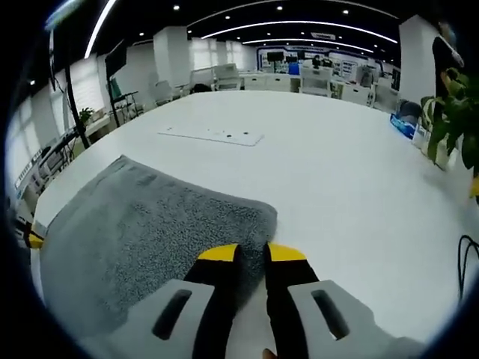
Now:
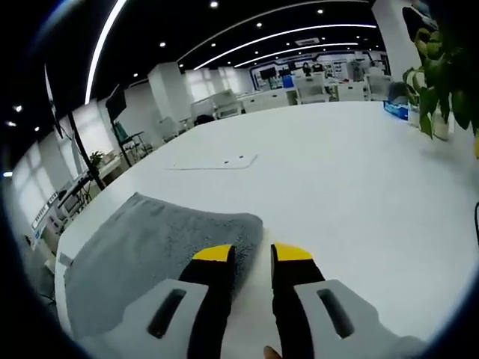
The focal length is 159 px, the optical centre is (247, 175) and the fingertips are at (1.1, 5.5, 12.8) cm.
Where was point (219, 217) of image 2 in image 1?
[223, 198]
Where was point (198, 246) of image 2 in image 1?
[199, 232]
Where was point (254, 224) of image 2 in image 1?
[265, 213]
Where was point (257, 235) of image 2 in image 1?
[269, 226]
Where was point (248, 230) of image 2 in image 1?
[257, 220]
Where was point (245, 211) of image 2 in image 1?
[253, 197]
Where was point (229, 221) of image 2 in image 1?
[234, 205]
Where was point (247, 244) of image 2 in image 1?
[256, 236]
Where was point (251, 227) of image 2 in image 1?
[261, 217]
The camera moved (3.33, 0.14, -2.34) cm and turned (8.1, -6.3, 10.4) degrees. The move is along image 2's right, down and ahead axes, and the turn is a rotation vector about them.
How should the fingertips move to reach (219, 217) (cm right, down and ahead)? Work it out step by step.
Same point in image 1: (223, 198)
Lens distortion: small
Without the rotation = (223, 198) rotated by (-8.1, 6.3, -10.4) degrees = (247, 224)
Parallax in x = 247 - 219 = 28 px
Pixels from centre = 247 - 247 = 0 px
Depth = (focal length · move right - pixels from centre · move ahead) / parallax = (159 · 3.33 - 0 · (-2.34)) / 28 = (529.47 - 0) / 28 = 529.47 / 28 = 18.9 cm
Right of the camera ≈ -3.4 cm
Down from the camera ≈ 5.2 cm
From the fingertips = (right, down, depth) - fingertips = (-3.4, 5.2, 18.9) - (1.1, 5.5, 12.8) = (-4.5, -0.3, 6.1) cm
Would closing now pinch that exact spot? no
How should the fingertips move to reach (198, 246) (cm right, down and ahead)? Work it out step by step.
Same point in image 1: (199, 232)
Lens distortion: too large to triangulate
Depth ≈ 16.0 cm
Right of the camera ≈ -5.5 cm
Down from the camera ≈ 8.0 cm
From the fingertips = (right, down, depth) - fingertips = (-5.5, 8.0, 16.0) - (1.1, 5.5, 12.8) = (-6.6, 2.5, 3.2) cm
Would closing now pinch that exact spot? no
